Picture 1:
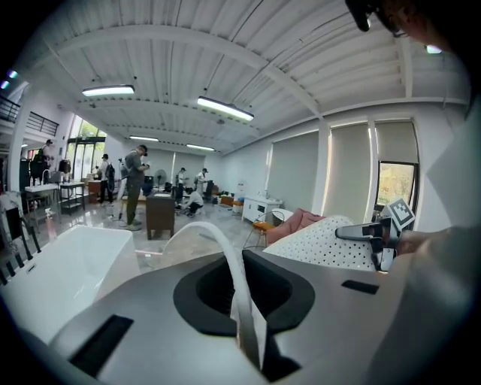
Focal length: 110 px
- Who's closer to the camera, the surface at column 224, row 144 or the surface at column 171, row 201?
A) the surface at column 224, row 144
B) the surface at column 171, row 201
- B
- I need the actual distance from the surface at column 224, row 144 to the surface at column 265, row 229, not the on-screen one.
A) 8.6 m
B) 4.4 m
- B
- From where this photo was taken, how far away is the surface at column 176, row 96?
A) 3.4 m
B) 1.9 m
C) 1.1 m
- B
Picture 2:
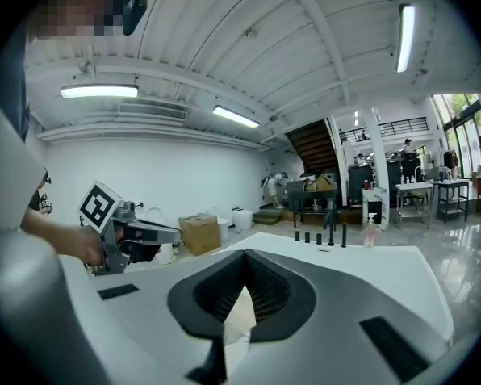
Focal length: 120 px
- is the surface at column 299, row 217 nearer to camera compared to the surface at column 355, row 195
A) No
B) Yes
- A
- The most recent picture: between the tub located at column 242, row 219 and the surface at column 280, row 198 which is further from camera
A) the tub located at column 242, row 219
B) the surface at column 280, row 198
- B
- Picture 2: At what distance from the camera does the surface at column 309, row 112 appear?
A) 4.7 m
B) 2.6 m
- B
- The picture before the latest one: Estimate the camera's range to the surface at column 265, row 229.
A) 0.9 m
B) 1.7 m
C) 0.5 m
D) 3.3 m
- B
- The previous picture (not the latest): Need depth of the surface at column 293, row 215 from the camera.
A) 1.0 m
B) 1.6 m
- B
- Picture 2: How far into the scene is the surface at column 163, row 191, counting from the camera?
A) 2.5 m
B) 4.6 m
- A
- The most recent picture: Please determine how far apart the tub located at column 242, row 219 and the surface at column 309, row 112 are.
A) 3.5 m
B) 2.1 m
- A
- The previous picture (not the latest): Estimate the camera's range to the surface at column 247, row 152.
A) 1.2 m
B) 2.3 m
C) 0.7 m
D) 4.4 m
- D
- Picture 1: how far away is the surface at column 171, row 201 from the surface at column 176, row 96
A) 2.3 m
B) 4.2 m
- A
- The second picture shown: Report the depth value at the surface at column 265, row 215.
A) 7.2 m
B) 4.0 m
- B
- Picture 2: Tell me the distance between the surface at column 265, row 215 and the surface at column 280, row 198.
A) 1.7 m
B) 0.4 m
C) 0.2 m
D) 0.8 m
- D
